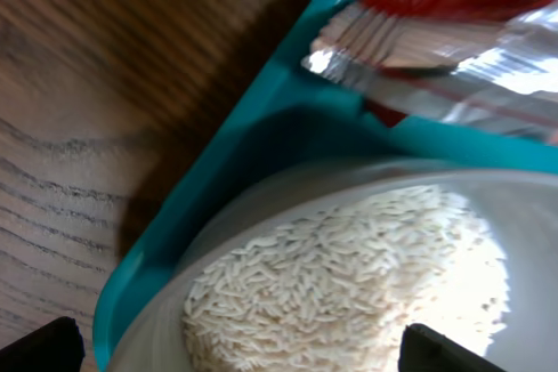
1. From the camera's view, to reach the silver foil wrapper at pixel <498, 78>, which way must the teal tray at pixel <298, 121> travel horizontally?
right
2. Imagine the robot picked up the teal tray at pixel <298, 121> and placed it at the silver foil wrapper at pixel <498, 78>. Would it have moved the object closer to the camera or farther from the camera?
closer
